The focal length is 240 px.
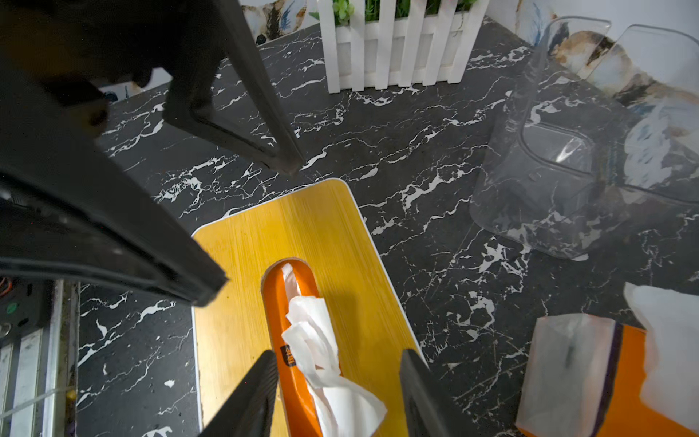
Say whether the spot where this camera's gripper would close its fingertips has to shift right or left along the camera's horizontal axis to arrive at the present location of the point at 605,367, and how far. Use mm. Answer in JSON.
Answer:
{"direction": "right", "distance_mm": 162}

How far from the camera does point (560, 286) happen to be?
238mm

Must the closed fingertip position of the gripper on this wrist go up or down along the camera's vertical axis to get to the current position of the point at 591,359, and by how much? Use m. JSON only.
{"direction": "down", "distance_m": 0.031}

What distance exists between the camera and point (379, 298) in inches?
7.23

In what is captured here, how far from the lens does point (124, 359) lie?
0.802 ft

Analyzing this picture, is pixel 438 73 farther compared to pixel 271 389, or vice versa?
pixel 438 73

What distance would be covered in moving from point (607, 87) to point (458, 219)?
1.005 feet

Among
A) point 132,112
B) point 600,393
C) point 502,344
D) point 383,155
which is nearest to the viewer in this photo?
point 600,393

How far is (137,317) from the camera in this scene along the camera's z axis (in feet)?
0.859

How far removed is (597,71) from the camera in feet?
1.159

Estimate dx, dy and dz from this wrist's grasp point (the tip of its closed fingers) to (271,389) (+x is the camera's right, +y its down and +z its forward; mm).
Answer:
(-24, 4, -10)

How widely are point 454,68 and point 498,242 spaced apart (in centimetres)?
24.8

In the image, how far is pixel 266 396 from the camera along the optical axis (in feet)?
0.261

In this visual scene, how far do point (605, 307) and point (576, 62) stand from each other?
35.1cm

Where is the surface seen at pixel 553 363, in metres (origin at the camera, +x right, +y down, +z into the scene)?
(0.161, 0.099, 0.182)

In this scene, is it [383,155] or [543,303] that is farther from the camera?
[383,155]

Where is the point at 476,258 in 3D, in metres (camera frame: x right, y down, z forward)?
(0.144, 0.037, 0.257)

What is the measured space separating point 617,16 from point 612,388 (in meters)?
0.452

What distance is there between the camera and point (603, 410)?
14.1 centimetres

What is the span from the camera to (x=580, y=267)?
9.62 inches

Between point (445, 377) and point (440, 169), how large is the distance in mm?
214

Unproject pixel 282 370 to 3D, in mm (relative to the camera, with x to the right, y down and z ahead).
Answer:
(-35, 85, 149)

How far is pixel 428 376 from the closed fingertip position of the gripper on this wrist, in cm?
3.3

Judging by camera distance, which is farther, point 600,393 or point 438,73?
point 438,73

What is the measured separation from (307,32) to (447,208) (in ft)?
1.370

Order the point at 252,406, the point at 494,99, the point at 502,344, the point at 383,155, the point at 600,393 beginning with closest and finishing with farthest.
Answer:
the point at 252,406 → the point at 600,393 → the point at 502,344 → the point at 383,155 → the point at 494,99

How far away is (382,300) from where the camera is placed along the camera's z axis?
18.3 centimetres
